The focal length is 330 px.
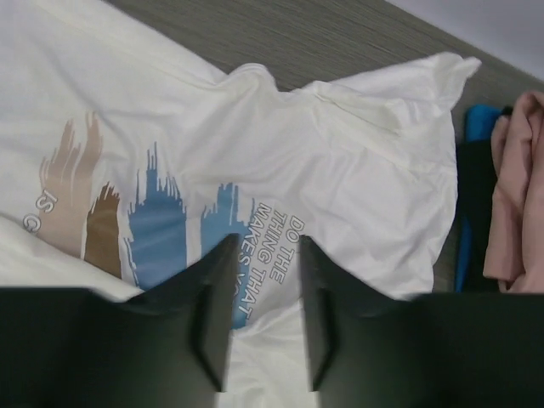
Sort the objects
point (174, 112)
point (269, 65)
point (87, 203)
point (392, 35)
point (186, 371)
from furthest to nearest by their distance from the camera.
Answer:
point (392, 35) > point (269, 65) > point (174, 112) > point (87, 203) > point (186, 371)

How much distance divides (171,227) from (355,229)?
0.546 ft

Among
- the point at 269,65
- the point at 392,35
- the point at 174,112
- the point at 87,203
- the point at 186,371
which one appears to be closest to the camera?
the point at 186,371

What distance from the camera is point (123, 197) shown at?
0.271 metres

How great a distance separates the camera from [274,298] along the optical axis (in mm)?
288

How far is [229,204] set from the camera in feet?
0.953

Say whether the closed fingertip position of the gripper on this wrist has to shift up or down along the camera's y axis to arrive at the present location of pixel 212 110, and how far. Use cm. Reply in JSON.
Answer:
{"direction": "up", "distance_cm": 10.2}

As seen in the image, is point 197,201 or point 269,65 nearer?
point 197,201

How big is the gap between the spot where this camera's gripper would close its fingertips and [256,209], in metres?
0.147

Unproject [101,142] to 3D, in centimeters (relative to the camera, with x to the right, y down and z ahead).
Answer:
(-14.2, -5.1, 27.3)

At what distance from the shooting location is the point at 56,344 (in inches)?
1.30

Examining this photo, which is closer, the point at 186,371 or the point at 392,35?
the point at 186,371

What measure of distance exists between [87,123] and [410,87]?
31.6 centimetres

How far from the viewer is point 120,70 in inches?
11.17

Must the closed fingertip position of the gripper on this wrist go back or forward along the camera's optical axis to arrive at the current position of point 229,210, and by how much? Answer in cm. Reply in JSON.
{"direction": "forward", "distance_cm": 14.0}

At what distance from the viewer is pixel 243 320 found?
0.281 meters

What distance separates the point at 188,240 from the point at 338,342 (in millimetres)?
228

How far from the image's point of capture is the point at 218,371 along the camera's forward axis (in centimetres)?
10.4

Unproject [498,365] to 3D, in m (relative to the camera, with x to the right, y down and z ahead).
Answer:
(0.021, 0.015, 0.030)

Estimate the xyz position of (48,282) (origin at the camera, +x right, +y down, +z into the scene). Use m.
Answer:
(-0.170, 0.060, 0.249)

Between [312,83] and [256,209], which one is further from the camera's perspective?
[312,83]

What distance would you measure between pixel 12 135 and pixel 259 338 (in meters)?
0.255

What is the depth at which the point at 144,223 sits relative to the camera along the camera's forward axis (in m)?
0.271

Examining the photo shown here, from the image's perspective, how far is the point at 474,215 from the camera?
0.317 m

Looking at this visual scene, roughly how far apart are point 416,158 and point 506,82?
0.559 ft

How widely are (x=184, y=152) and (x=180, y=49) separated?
0.314ft

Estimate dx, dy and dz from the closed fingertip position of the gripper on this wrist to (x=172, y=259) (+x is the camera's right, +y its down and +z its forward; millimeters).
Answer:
(-80, 28, 124)
